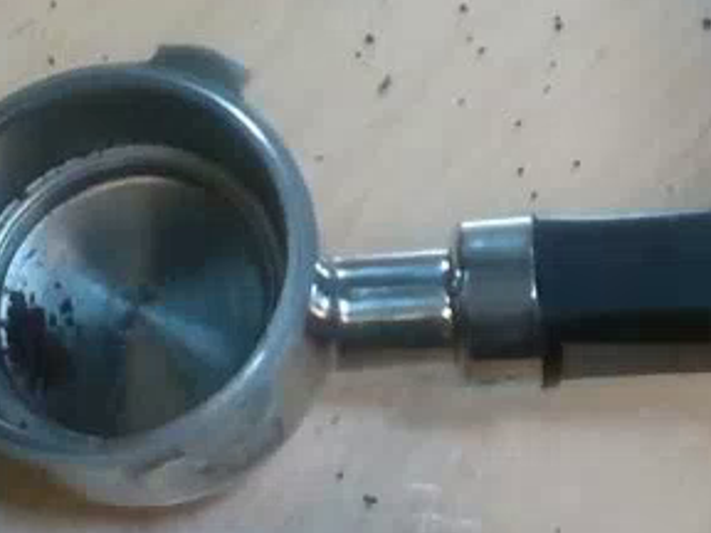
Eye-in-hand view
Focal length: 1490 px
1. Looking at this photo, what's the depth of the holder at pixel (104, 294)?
approx. 220 mm
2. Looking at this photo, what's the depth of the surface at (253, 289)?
approx. 218 mm
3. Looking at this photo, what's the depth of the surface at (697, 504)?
approx. 245 mm
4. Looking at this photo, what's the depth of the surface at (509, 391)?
approx. 247 mm
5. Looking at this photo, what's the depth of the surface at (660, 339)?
approx. 216 mm
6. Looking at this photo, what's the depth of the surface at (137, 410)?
approx. 214 mm
